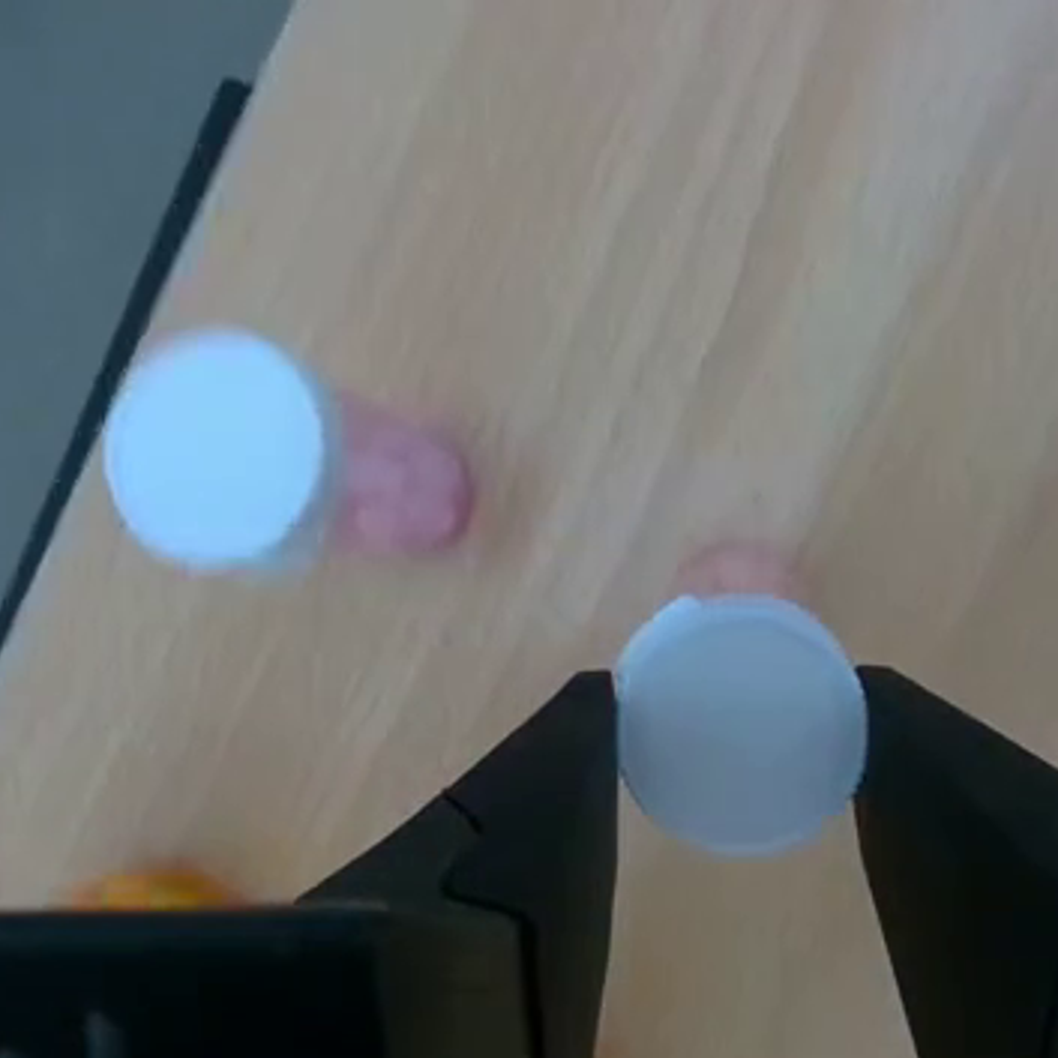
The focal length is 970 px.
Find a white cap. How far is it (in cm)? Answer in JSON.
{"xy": [738, 687], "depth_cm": 9.6}
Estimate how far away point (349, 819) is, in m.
0.165
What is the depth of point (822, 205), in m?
0.157
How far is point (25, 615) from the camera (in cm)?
17.2
